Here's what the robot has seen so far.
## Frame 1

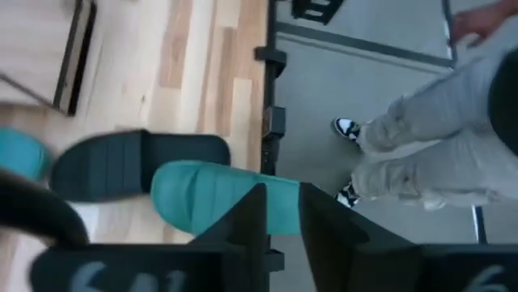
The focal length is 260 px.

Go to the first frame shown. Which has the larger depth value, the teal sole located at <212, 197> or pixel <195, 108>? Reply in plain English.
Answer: That would be pixel <195, 108>.
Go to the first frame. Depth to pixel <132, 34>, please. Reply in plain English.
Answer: Looks like 44.0 cm.
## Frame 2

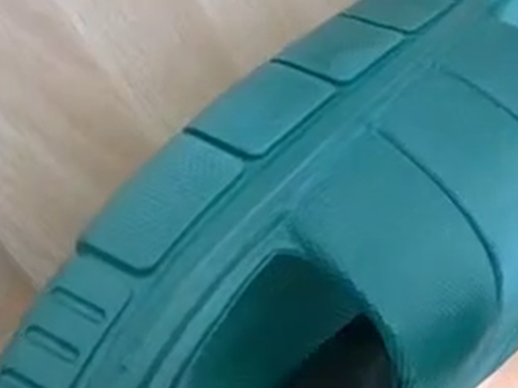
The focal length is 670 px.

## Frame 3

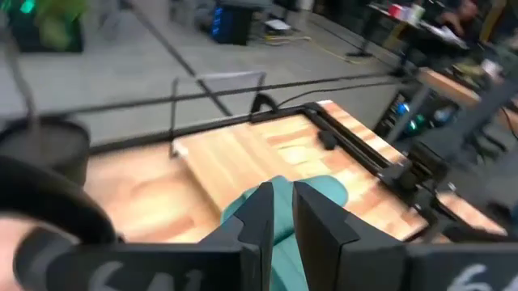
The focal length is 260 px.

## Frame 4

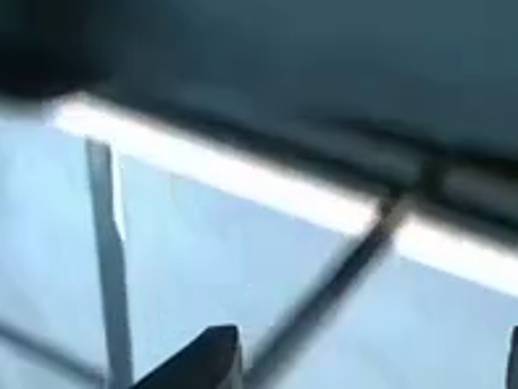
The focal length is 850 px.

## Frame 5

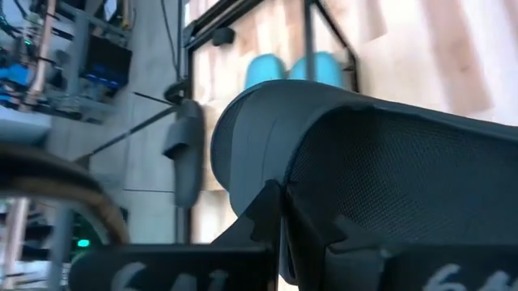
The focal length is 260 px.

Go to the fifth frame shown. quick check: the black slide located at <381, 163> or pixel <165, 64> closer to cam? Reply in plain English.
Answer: The black slide located at <381, 163> sits closer.
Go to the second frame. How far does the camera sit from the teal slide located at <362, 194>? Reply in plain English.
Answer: The teal slide located at <362, 194> sits about 11.0 cm away.
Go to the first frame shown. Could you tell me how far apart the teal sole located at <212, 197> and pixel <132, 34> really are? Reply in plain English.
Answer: Somewhere around 31.3 cm.
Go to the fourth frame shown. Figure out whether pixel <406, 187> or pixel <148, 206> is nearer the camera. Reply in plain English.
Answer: The nearer one is pixel <406, 187>.
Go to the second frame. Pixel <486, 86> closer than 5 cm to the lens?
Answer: No.
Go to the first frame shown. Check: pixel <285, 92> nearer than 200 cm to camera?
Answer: Yes.
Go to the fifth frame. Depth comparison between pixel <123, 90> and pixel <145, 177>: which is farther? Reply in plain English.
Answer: Pixel <123, 90>.
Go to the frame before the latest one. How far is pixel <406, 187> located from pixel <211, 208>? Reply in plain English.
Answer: Best guess: 136.1 cm.
